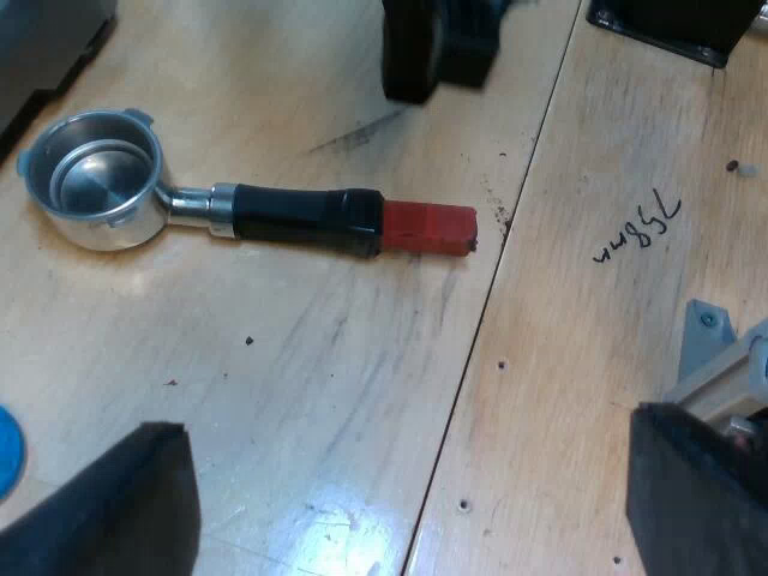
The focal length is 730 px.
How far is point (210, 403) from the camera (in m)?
0.325
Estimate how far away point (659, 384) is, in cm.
35.9
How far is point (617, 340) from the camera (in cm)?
36.7
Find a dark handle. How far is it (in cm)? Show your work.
Location: (340, 221)
Edge pixels: (233, 214), (381, 223)
Size in the image = √((381 − 233)² + (223 − 214)²) = 148 px
Physical size ≈ 7.0 cm
Depth = focal length × physical size ÷ size in the image = 730 × 7.0 ÷ 148 = 34.5 cm
